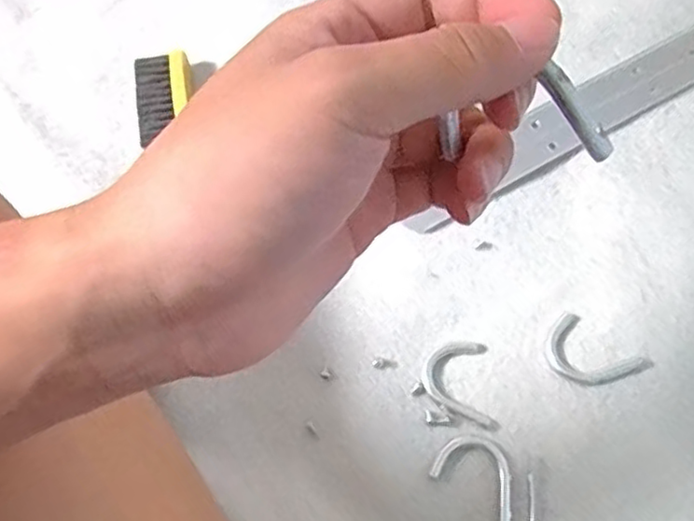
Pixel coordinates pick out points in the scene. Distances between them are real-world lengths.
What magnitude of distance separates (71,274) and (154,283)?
0.058 ft

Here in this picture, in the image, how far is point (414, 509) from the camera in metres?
0.33

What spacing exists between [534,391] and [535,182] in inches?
4.83

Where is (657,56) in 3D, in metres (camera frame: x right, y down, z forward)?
(0.194, -0.128, 0.425)

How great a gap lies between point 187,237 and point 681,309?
299 millimetres

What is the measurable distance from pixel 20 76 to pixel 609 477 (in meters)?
0.41

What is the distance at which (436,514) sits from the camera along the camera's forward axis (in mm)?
325

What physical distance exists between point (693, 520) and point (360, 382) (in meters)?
0.17

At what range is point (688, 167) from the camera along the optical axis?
389mm

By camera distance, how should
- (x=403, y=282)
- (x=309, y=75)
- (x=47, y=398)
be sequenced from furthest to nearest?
1. (x=403, y=282)
2. (x=47, y=398)
3. (x=309, y=75)

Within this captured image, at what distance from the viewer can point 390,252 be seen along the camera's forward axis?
0.38 metres

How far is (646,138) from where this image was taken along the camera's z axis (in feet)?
1.31

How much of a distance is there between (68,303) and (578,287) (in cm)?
28.7

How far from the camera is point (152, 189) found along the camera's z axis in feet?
0.49

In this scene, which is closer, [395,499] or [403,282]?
[395,499]

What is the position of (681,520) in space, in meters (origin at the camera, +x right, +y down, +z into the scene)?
(0.156, 0.121, 0.316)

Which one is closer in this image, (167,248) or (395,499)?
(167,248)

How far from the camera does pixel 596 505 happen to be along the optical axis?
1.058 ft

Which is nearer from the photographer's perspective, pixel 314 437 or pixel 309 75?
pixel 309 75

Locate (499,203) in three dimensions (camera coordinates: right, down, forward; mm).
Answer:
(88, -33, 390)

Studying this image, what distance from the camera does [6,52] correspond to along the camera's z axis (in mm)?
427

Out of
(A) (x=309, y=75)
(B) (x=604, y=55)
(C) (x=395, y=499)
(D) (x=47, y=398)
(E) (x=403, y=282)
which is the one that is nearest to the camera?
(A) (x=309, y=75)

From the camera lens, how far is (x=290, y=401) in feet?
1.14
